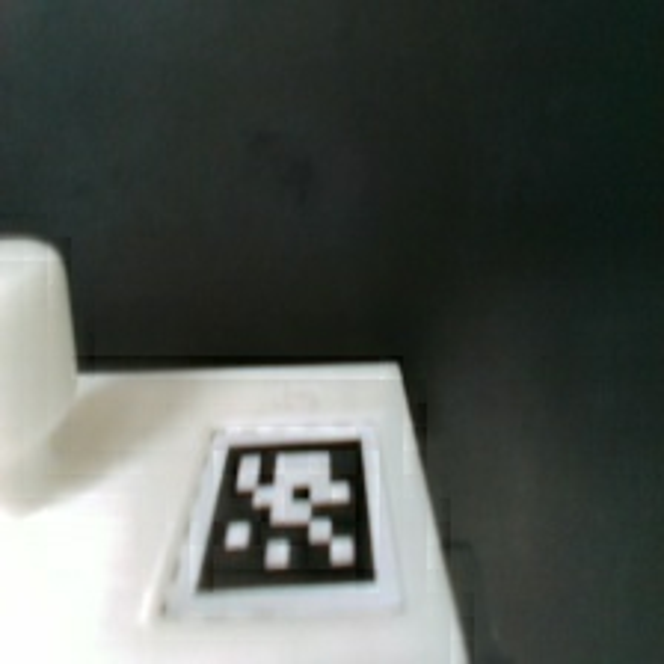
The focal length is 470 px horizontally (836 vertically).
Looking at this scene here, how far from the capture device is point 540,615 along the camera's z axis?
0.348 feet

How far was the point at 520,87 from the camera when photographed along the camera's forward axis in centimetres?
8.8

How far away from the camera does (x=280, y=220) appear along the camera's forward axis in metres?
0.092

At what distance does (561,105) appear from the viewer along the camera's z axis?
0.088 m

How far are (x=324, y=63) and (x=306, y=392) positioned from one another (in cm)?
3.5

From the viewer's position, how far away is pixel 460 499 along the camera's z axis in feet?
0.333

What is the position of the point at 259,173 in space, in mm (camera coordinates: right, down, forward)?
(-15, -17, 90)

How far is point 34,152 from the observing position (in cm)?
9.0

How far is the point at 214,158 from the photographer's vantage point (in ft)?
0.296

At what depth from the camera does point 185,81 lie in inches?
3.46

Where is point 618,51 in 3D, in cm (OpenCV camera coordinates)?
(5.2, -2.9, 8.7)

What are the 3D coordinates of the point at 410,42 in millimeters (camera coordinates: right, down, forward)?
(14, -29, 87)

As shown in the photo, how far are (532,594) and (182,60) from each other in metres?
0.097

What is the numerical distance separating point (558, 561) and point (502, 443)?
0.021 meters

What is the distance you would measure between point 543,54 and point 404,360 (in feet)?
0.136

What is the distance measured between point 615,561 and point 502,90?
0.064 meters

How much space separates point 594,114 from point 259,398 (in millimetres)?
69

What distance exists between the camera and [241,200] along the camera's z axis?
9.1 centimetres
